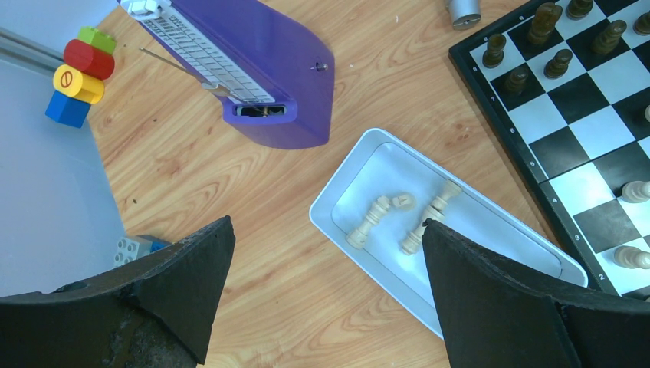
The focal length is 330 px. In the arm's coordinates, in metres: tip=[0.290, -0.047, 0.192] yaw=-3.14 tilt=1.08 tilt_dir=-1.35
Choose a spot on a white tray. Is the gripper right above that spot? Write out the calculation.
White tray: pixel (385, 169)
Going straight down, the gripper lands at: (398, 231)
Offset right in the picture ≈ -0.011 m
Offset up in the picture ≈ 0.060 m
Picture right, in the arm's axes = (cos(yaw), sin(yaw)) = (cos(-3.14), sin(-3.14)) = (-1.000, -0.002)
Picture up, in the arm's axes = (-sin(yaw), cos(yaw)) = (0.002, -1.000)
Move = offset right * picture right + offset up * picture up = -0.011 * (-1.000, -0.002) + 0.060 * (0.002, -1.000) = (0.011, -0.060) m
New position = tip + move = (0.290, -0.047) + (0.011, -0.060) = (0.301, -0.107) m
Length of the move = sqrt(0.011^2 + (-0.060)^2) = 0.061 m
Lined up (within 0.02 m)? 0.061 >= 0.02, so no
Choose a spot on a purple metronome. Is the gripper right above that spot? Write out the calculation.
Purple metronome: pixel (258, 59)
Going straight down, the gripper lands at: (398, 231)
Offset right in the picture ≈ -0.078 m
Offset up in the picture ≈ 0.123 m
Picture right, in the arm's axes = (cos(yaw), sin(yaw)) = (cos(-3.14), sin(-3.14)) = (-1.000, -0.002)
Picture up, in the arm's axes = (-sin(yaw), cos(yaw)) = (0.002, -1.000)
Move = offset right * picture right + offset up * picture up = -0.078 * (-1.000, -0.002) + 0.123 * (0.002, -1.000) = (0.078, -0.123) m
New position = tip + move = (0.290, -0.047) + (0.078, -0.123) = (0.368, -0.170) m
Length of the move = sqrt(0.078^2 + (-0.123)^2) = 0.146 m
Lined up (within 0.02 m)? 0.146 >= 0.02, so no
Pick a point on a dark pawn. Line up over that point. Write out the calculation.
Dark pawn: pixel (493, 55)
Going straight down, the gripper lands at: (398, 231)
Offset right in the picture ≈ 0.086 m
Offset up in the picture ≈ 0.141 m
Picture right, in the arm's axes = (cos(yaw), sin(yaw)) = (cos(-3.14), sin(-3.14)) = (-1.000, -0.002)
Picture up, in the arm's axes = (-sin(yaw), cos(yaw)) = (0.002, -1.000)
Move = offset right * picture right + offset up * picture up = 0.086 * (-1.000, -0.002) + 0.141 * (0.002, -1.000) = (-0.086, -0.141) m
New position = tip + move = (0.290, -0.047) + (-0.086, -0.141) = (0.204, -0.188) m
Length of the move = sqrt((-0.086)^2 + (-0.141)^2) = 0.165 m
Lined up already (within 0.02 m)? 0.165 >= 0.02, so no
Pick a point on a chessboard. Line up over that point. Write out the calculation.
Chessboard: pixel (569, 124)
Going straight down, the gripper lands at: (398, 231)
Offset right in the picture ≈ 0.140 m
Offset up in the picture ≈ 0.085 m
Picture right, in the arm's axes = (cos(yaw), sin(yaw)) = (cos(-3.14), sin(-3.14)) = (-1.000, -0.002)
Picture up, in the arm's axes = (-sin(yaw), cos(yaw)) = (0.002, -1.000)
Move = offset right * picture right + offset up * picture up = 0.140 * (-1.000, -0.002) + 0.085 * (0.002, -1.000) = (-0.140, -0.085) m
New position = tip + move = (0.290, -0.047) + (-0.140, -0.085) = (0.150, -0.132) m
Length of the move = sqrt((-0.140)^2 + (-0.085)^2) = 0.164 m
Lined up already (within 0.02 m)? 0.164 >= 0.02, so no
